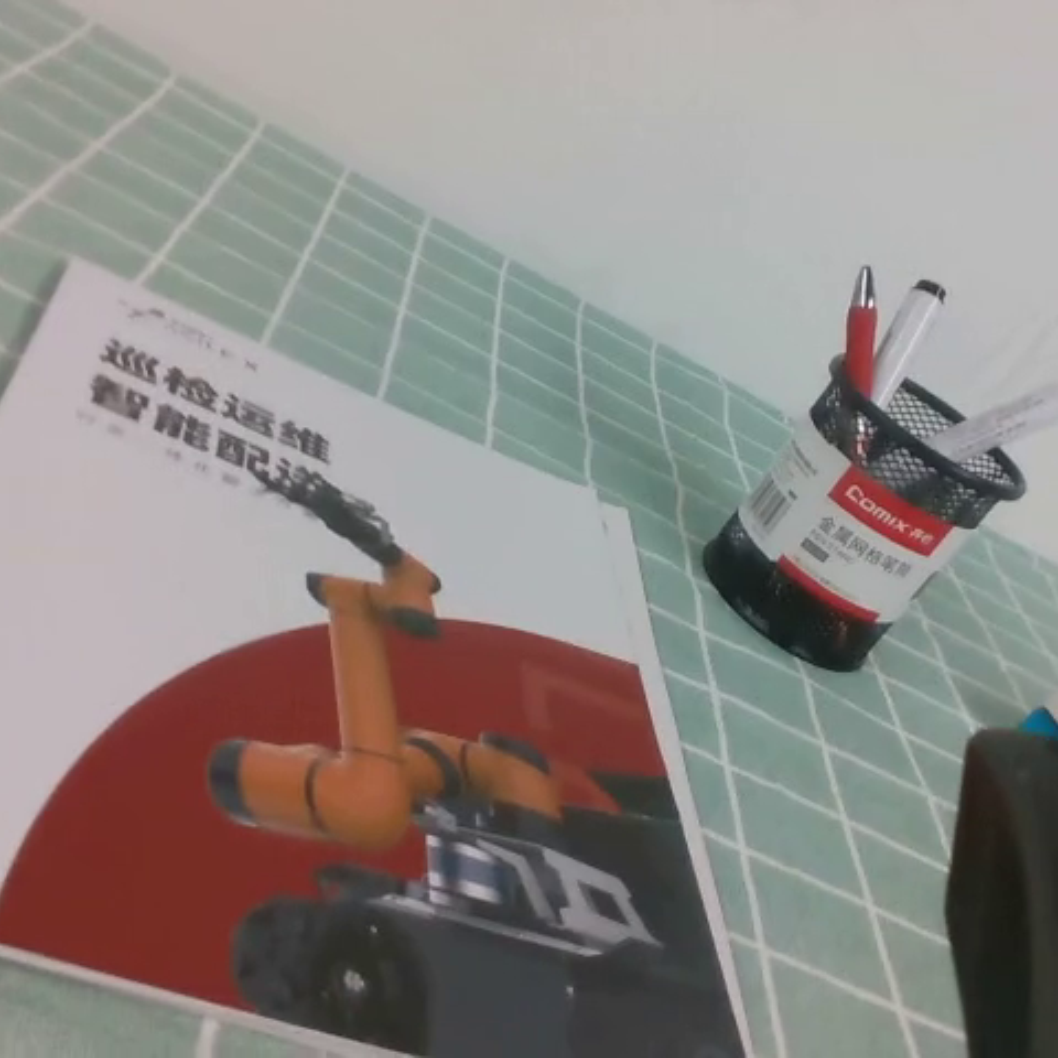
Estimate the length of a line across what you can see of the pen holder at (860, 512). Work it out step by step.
Actual span ≈ 7.5 cm
Edge pixels: (781, 454), (925, 581)
Span in pixels = √((925 − 781)² + (581 − 454)²) = 192 px
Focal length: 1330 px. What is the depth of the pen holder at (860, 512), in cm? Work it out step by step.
Distance = focal length × actual span ÷ span in pixels = 1330 × 7.5 ÷ 192 = 52.0 cm
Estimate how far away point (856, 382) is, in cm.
52.2
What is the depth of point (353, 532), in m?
0.425
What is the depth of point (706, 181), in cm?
72.6
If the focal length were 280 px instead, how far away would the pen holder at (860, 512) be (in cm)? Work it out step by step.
Distance = focal length × actual span ÷ span in pixels = 280 × 7.5 ÷ 192 = 10.9 cm
